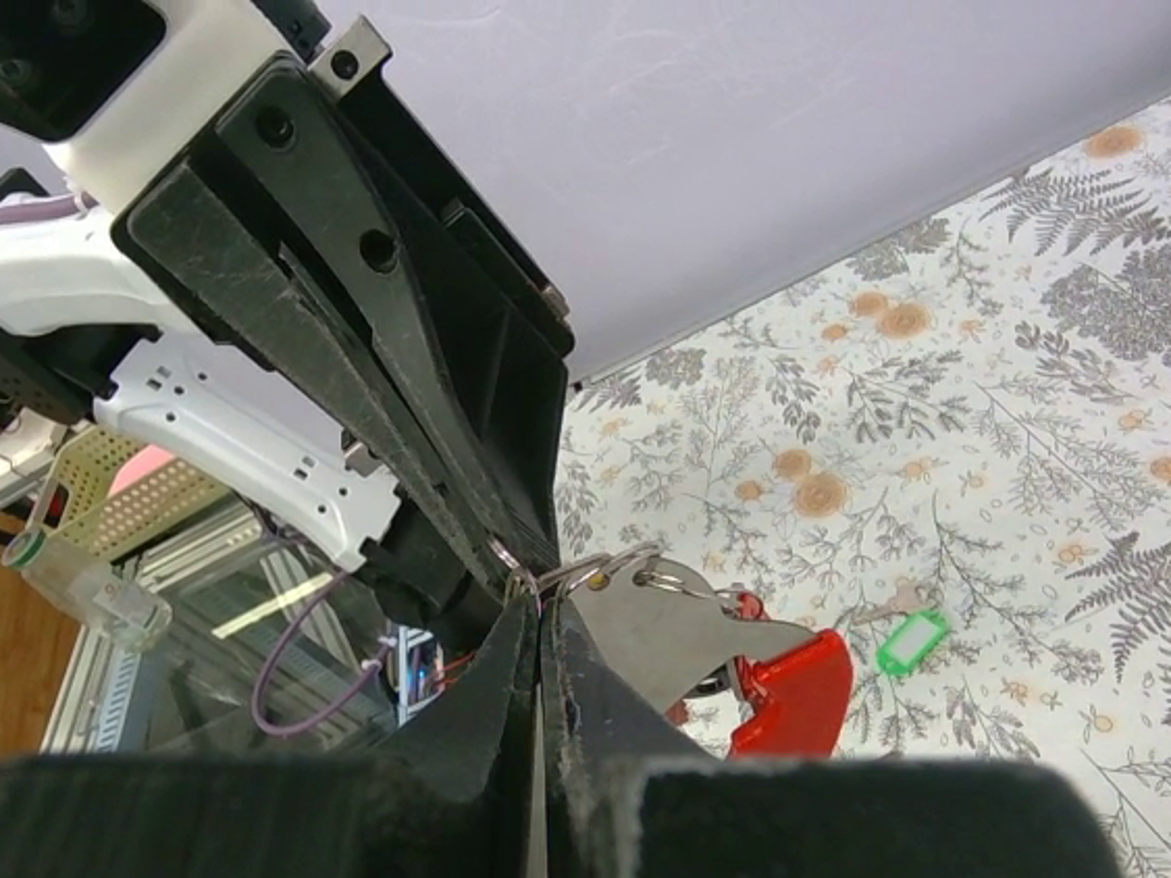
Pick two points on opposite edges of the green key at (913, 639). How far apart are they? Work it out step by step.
Actual size ≈ 5.3 cm
Endpoints: (881, 672), (942, 611)
Size in the image = √((942 − 881)² + (672 − 611)²) = 86 px
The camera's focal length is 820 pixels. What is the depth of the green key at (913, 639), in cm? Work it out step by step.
Depth = focal length × actual size / size in the image = 820 × 5.3 / 86 = 50.5 cm
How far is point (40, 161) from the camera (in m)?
0.65
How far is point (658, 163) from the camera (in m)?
0.73
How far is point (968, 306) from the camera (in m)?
0.64
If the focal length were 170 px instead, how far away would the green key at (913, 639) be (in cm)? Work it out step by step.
Depth = focal length × actual size / size in the image = 170 × 5.3 / 86 = 10.5 cm
